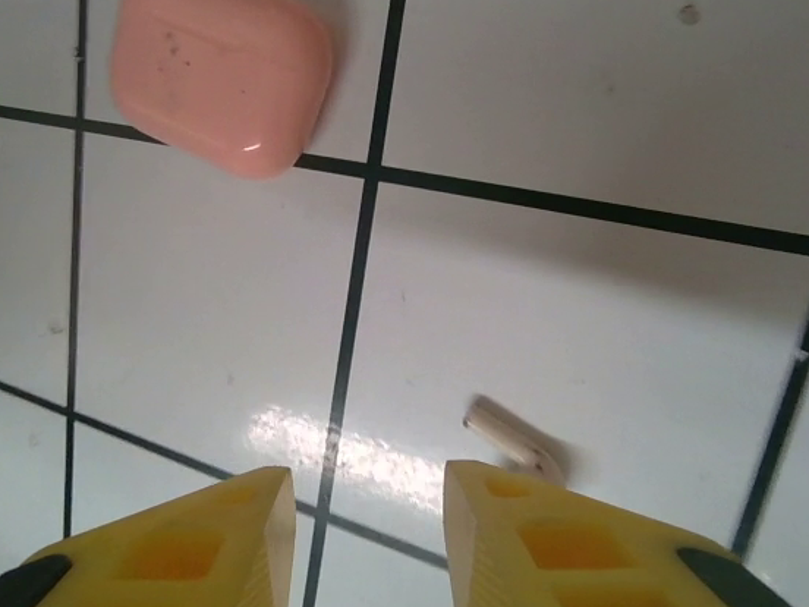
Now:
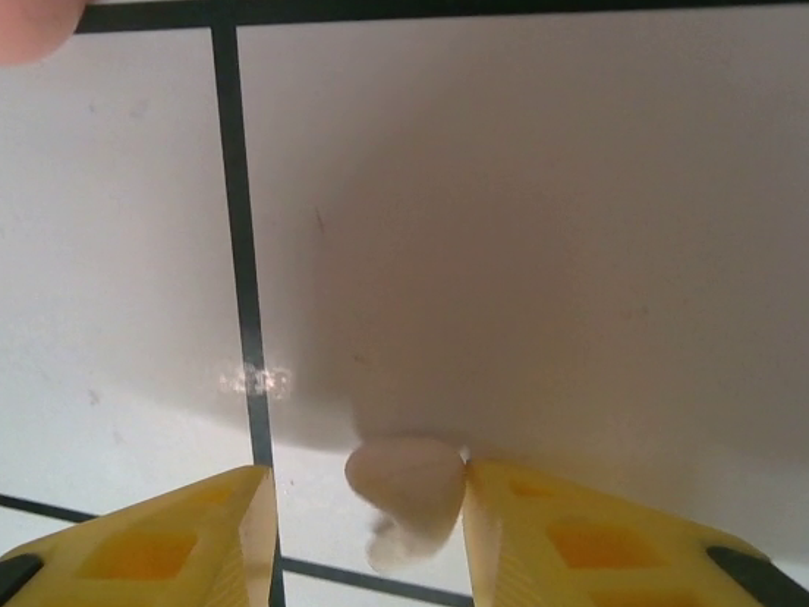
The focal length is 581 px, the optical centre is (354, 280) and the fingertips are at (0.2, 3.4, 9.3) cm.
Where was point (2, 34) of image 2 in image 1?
[254, 163]
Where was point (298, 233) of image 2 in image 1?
[388, 301]
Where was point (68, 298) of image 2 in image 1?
[234, 312]
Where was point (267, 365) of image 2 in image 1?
[350, 376]
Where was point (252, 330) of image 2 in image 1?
[347, 353]
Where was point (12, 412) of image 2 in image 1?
[170, 380]
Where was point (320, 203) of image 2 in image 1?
[405, 287]
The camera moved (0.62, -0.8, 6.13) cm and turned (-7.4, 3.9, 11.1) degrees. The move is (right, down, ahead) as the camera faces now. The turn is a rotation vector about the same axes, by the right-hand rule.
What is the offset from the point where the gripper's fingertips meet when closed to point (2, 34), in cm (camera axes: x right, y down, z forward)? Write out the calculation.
In image 1: (254, 163)
Lens distortion: small
Corrected for the turn = (254, 163) rotated by (7.4, -3.9, -11.1) degrees = (180, 107)
Parallax in x = 180 − 2 = 178 px
Pixels from centre = 180 − 354 = -174 px
Depth = (focal length × move right − pixels from centre × move ahead) / parallax = (581 × 0.62 − (-174) × 6.13) / 178 = (360.22 − (-1066.62)) / 178 = 1426.84 / 178 = 8.0 cm
Right of the camera = (x − centre x) × depth / focal length = (2 − 354) × 8.0 / 581 = -4.8 cm
Down from the camera = (y − centre y) × depth / focal length = (34 − 280) × 8.0 / 581 = -3.4 cm
From the fingertips = (right, down, depth) − fingertips = (-4.8, -3.4, 8.0) − (0.2, 3.4, 9.3) = (-5.0, -6.8, -1.3) cm
Is that point where the fingertips would close? no
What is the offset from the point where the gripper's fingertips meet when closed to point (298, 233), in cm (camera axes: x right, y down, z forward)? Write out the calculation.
In image 1: (388, 301)
Lens distortion: small
Corrected for the turn = (388, 301) rotated by (7.4, -3.9, -11.1) degrees = (345, 223)
Parallax in x = 345 − 298 = 47 px
Pixels from centre = 345 − 354 = -9 px
Depth = (focal length × move right − pixels from centre × move ahead) / parallax = (581 × 0.62 − (-9) × 6.13) / 47 = (360.22 − (-55.17)) / 47 = 415.39 / 47 = 8.8 cm
Right of the camera = (x − centre x) × depth / focal length = (298 − 354) × 8.8 / 581 = -0.8 cm
Down from the camera = (y − centre y) × depth / focal length = (233 − 280) × 8.8 / 581 = -0.7 cm
From the fingertips = (right, down, depth) − fingertips = (-0.8, -0.7, 8.8) − (0.2, 3.4, 9.3) = (-1.0, -4.1, -0.5) cm
Is that point where the fingertips would close? no
